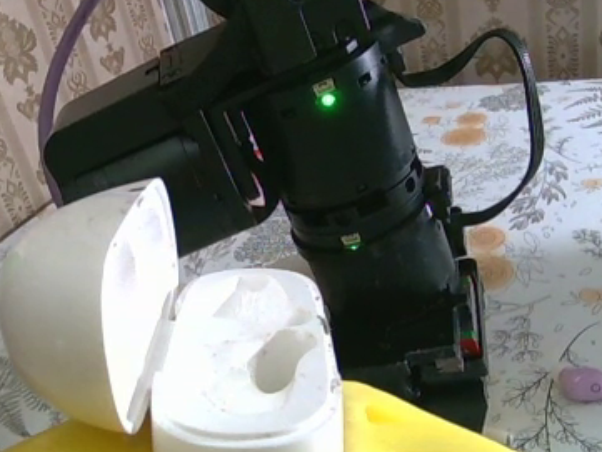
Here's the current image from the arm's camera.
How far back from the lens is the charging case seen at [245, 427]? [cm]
Approx. 6.2 cm
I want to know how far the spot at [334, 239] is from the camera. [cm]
Approx. 24.5 cm
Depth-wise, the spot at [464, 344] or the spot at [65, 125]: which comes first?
The spot at [65, 125]
